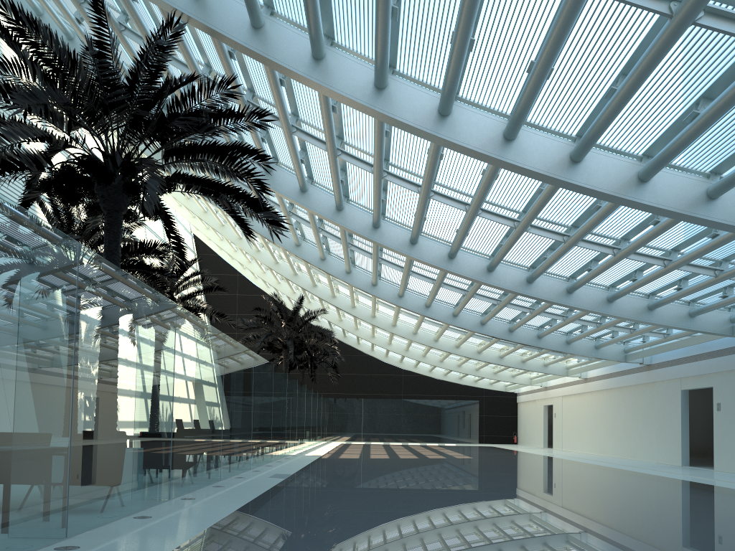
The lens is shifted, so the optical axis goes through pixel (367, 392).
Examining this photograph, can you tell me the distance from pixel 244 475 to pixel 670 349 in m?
12.4

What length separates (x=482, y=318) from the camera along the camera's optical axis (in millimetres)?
20671

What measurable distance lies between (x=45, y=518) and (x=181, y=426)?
12.2 ft

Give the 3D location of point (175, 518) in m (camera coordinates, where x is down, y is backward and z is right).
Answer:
(1.40, -6.94, -2.13)

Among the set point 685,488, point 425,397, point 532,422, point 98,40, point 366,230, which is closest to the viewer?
point 98,40

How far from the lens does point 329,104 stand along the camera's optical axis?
989 cm

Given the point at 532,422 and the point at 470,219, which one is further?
the point at 532,422

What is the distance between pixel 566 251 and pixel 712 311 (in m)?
5.01

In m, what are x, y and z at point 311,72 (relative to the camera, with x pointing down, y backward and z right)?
(-4.40, -8.62, -0.78)

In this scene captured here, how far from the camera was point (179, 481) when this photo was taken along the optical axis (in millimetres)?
8731

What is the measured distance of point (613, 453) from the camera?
77.9ft

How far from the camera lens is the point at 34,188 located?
9613 mm

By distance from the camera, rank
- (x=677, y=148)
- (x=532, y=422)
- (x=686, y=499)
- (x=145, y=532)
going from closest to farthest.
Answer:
(x=145, y=532) < (x=677, y=148) < (x=686, y=499) < (x=532, y=422)

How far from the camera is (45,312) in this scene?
5.08 m

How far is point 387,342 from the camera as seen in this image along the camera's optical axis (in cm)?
3288

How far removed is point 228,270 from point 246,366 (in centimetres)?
2816

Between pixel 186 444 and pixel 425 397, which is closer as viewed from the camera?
pixel 186 444

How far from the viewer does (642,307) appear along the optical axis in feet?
47.8

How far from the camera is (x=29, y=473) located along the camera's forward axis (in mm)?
4881

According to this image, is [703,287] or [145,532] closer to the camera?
[145,532]

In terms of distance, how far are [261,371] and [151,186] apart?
765cm

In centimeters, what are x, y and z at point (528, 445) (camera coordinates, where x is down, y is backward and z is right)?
(315, -3646, 939)

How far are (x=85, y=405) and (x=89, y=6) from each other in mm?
10061
